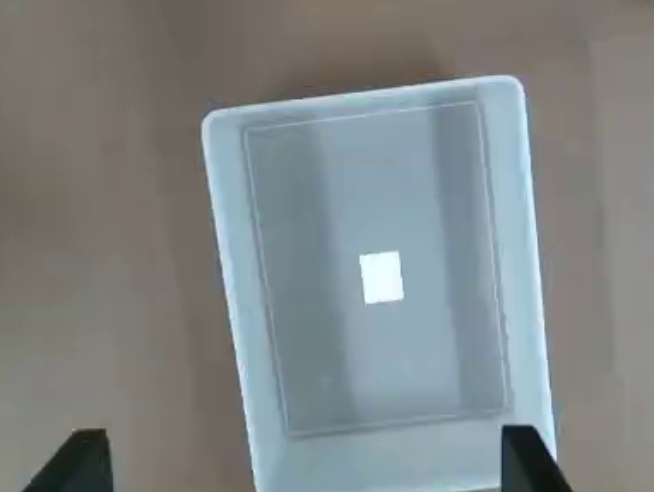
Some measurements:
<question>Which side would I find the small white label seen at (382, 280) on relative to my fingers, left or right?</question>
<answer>right</answer>
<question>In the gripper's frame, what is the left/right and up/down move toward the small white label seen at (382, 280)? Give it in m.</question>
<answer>0.038 m to the right and 0.071 m down</answer>
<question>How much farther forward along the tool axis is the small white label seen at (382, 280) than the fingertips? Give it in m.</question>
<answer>0.443 m</answer>
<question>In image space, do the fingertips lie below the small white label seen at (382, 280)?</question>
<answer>yes</answer>
